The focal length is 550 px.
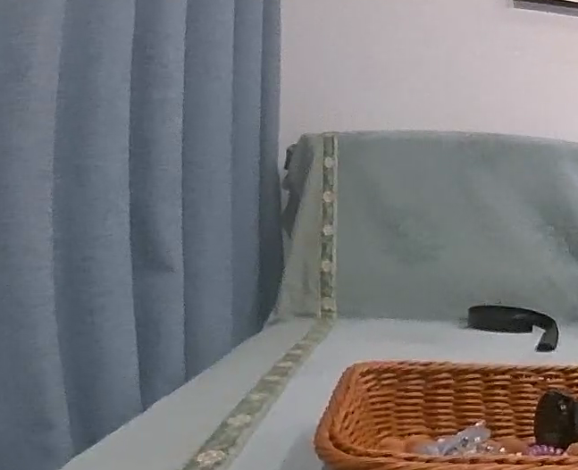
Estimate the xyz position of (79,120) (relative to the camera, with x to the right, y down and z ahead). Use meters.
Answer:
(-0.257, -0.150, 0.638)

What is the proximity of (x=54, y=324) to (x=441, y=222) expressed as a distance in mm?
931

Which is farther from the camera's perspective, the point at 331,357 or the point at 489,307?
the point at 489,307

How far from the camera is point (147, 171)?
31.21 inches

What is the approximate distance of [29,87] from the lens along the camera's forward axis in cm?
49.8

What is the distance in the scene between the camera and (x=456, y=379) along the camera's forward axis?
0.41 m

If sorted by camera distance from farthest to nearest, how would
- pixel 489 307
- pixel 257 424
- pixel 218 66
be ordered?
1. pixel 489 307
2. pixel 218 66
3. pixel 257 424

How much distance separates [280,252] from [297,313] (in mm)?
175

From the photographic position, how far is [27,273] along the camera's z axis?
495 millimetres

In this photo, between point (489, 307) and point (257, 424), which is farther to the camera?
point (489, 307)

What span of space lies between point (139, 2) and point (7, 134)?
0.38 metres

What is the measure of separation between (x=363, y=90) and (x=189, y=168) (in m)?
0.72

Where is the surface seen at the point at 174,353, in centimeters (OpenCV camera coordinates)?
(-17.8, 17.7, 82.1)

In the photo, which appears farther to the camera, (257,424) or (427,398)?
(257,424)

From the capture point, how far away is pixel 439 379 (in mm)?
418

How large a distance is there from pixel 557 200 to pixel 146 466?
1.12m

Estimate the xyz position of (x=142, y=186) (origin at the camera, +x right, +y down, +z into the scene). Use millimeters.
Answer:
(-214, -77, 790)

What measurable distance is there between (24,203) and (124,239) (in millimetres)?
204

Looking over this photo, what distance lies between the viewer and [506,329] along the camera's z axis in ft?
3.42

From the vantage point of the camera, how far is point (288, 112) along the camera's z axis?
4.915 ft

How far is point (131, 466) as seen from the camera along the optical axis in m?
0.41

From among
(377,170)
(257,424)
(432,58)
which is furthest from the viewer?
(432,58)

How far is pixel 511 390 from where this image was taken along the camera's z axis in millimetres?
401
